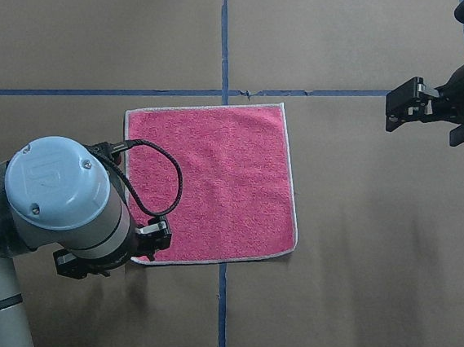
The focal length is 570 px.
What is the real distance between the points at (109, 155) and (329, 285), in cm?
35.7
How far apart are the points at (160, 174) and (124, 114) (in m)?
0.12
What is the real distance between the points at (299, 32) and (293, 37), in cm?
1.6
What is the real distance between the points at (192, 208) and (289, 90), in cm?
24.3
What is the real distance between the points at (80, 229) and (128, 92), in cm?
43.0
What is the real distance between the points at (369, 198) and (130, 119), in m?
0.38
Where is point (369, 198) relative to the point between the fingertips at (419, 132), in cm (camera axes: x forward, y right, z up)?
10.3, -4.0, -9.2
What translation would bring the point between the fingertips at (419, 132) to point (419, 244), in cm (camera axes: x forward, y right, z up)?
8.1, 2.6, -15.7
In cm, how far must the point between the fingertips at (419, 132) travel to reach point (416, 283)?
21.6
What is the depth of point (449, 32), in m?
0.94
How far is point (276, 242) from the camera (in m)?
0.81
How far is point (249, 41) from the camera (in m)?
0.93
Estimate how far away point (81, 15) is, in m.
0.94
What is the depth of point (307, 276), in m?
0.80
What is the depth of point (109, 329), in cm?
76.8
